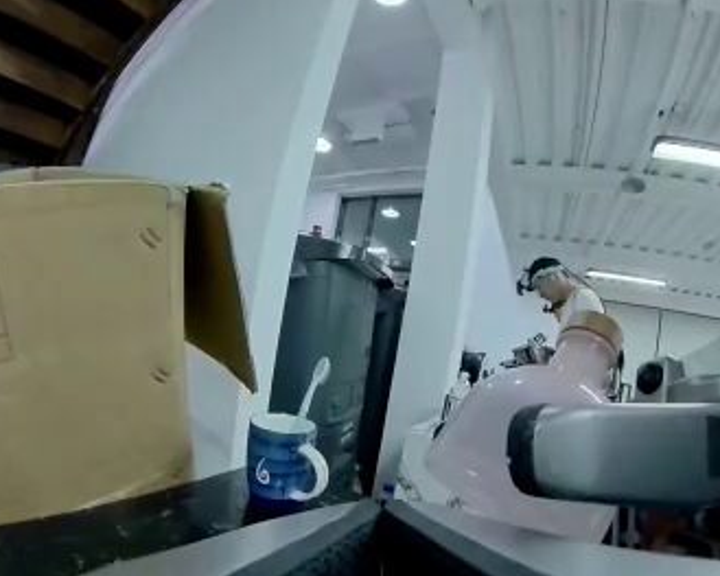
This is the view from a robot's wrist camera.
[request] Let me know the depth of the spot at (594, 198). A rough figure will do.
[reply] The depth is 3.1 m.
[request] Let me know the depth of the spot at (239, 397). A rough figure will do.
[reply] The depth is 0.6 m.
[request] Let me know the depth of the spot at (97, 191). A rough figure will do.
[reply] The depth is 0.2 m.
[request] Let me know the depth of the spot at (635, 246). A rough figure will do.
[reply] The depth is 3.7 m.
